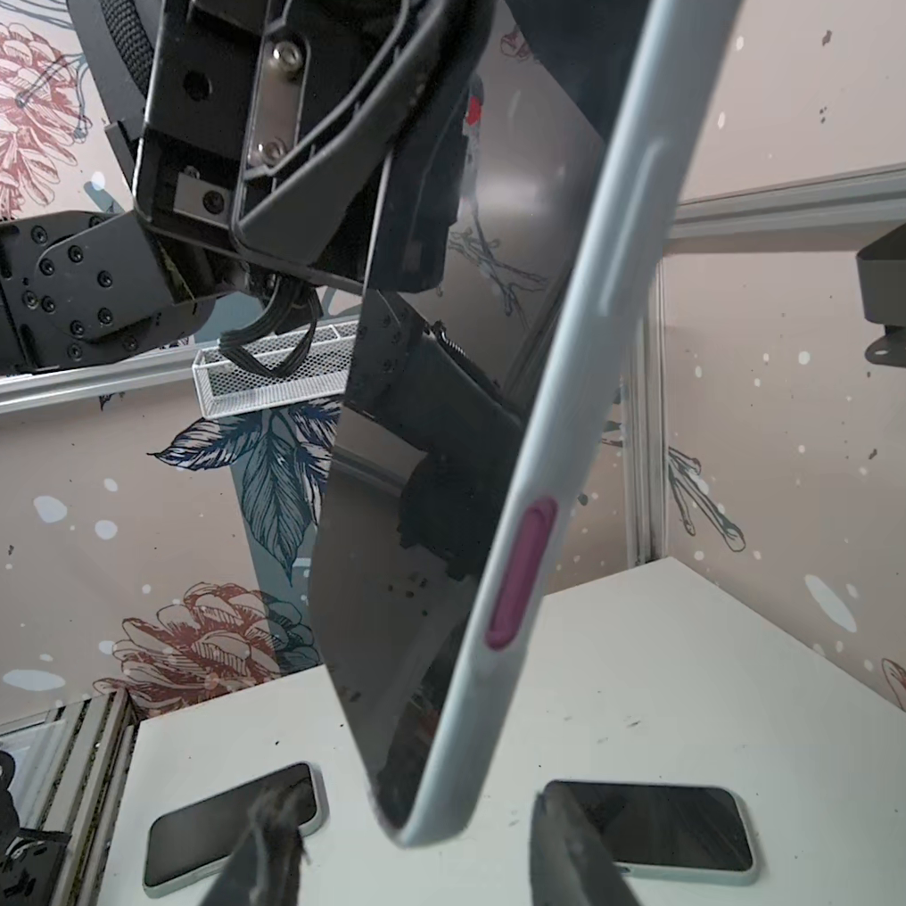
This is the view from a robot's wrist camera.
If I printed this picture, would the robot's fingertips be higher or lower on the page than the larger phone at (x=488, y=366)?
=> lower
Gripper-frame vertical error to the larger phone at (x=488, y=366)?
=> up by 6.2 cm
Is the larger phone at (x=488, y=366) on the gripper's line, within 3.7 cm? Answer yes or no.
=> no
